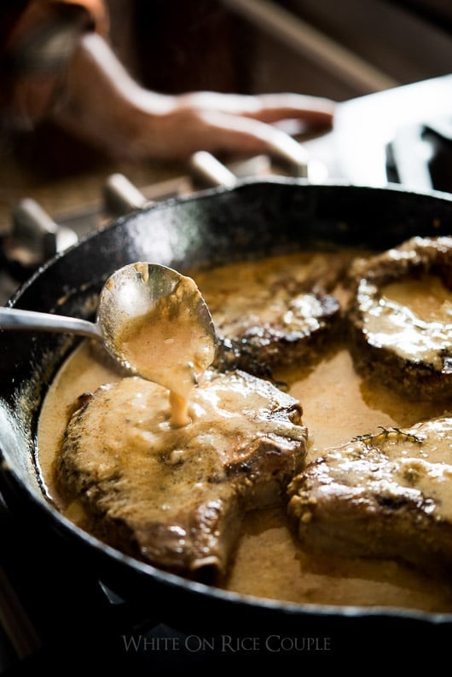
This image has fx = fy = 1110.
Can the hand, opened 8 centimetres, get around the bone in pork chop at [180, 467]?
nope
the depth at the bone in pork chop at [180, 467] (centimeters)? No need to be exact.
48 centimetres
